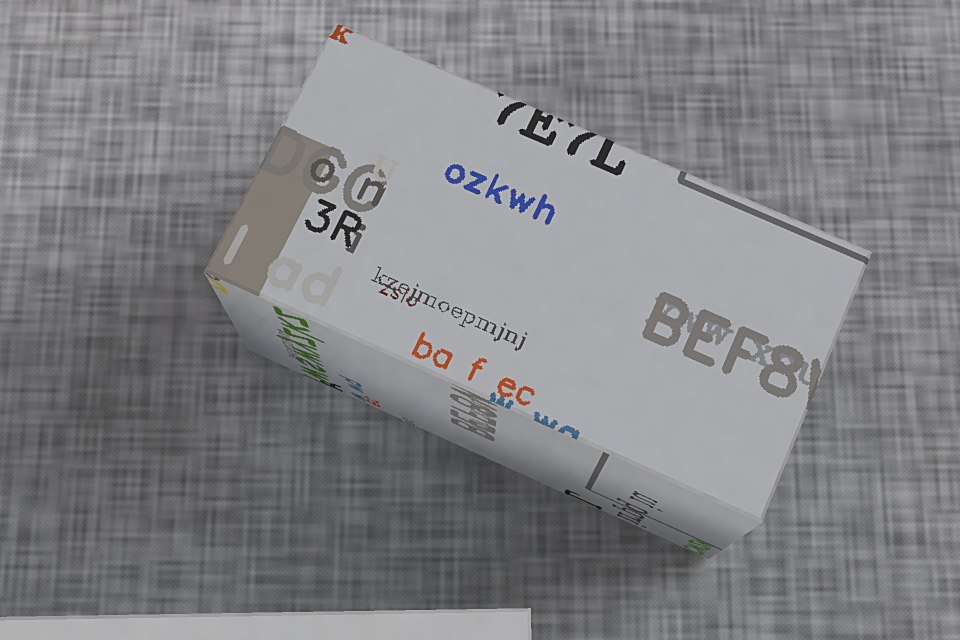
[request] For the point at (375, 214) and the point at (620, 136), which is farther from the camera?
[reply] the point at (620, 136)
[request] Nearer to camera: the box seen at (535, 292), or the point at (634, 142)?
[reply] the box seen at (535, 292)
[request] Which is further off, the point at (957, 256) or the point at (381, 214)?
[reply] the point at (957, 256)
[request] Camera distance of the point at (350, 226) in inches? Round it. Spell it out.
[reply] fourteen inches
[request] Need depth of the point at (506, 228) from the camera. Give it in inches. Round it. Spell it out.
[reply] fourteen inches
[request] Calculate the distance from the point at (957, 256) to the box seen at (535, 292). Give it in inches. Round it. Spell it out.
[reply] six inches
